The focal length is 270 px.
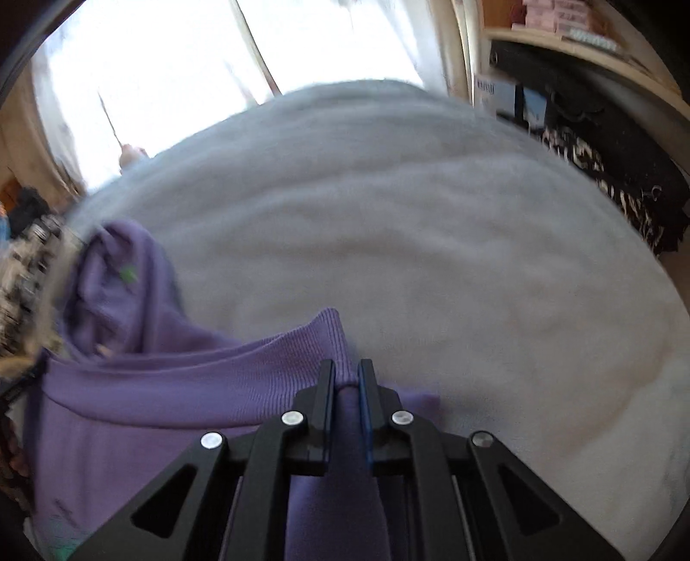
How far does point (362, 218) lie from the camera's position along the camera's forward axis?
25.1cm

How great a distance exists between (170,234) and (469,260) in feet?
1.203

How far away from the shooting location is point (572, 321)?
15.0cm

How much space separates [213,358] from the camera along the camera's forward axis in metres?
0.157

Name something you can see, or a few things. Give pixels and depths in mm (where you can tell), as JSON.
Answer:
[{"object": "purple garment", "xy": [151, 397]}, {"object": "grey cover", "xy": [410, 242], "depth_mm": 224}]

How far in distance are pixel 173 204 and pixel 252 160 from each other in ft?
0.505

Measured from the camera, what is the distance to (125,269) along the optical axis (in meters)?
0.236

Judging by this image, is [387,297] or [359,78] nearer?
[387,297]

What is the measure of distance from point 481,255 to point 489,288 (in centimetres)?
3.6

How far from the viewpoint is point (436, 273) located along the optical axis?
200mm

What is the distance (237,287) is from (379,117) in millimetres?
419

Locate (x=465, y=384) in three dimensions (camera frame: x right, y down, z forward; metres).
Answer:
(0.074, 0.055, 0.147)

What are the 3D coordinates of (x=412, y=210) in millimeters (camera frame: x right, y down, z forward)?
(67, -86, 249)

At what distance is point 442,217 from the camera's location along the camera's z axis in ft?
0.779

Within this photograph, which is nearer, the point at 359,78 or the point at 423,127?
the point at 423,127

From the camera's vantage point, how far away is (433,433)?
6.7 cm

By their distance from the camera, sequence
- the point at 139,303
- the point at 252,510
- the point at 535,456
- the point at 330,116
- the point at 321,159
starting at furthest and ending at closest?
the point at 330,116, the point at 321,159, the point at 139,303, the point at 535,456, the point at 252,510

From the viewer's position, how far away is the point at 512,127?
1.190ft
